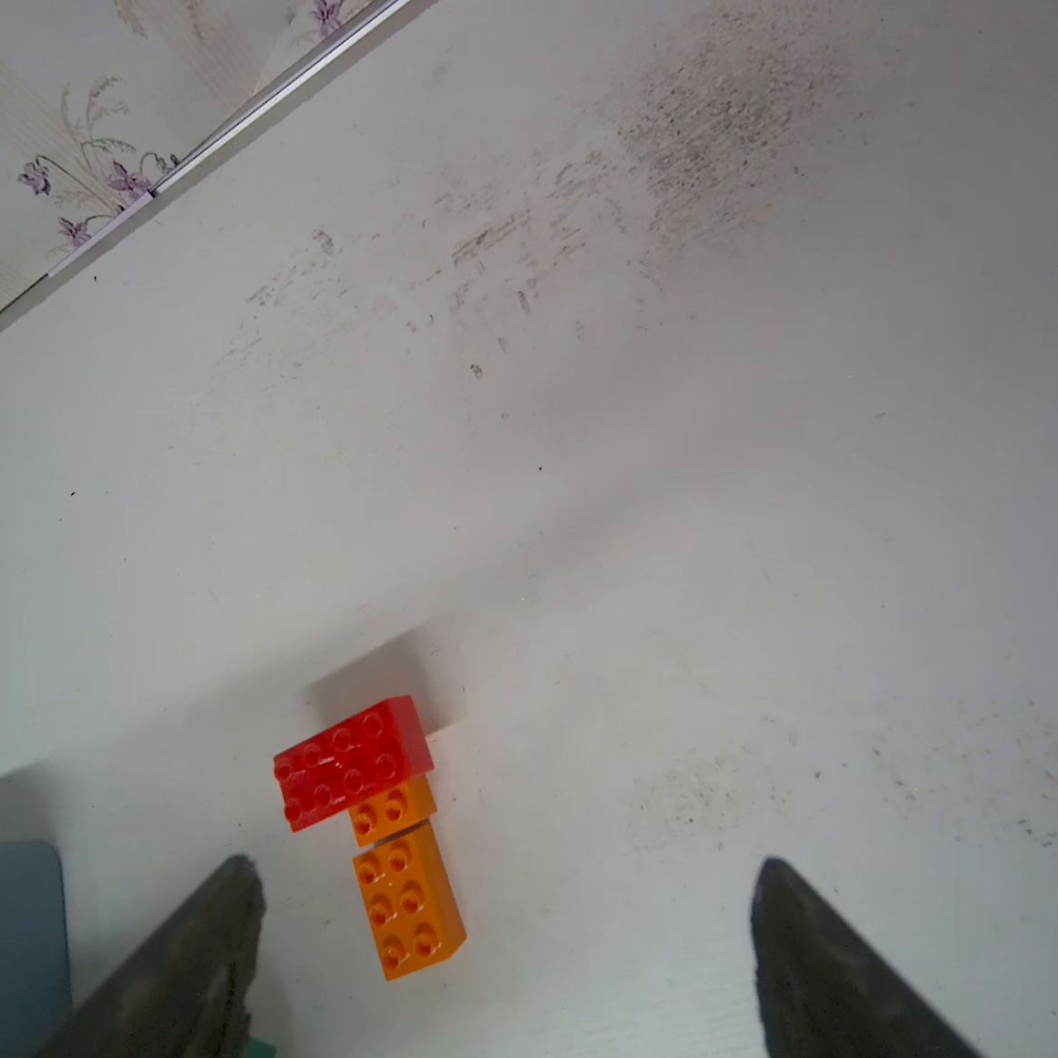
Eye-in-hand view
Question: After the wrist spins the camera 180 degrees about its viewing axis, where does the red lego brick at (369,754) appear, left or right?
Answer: right

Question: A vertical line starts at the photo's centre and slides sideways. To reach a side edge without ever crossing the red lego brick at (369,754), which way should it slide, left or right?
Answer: right

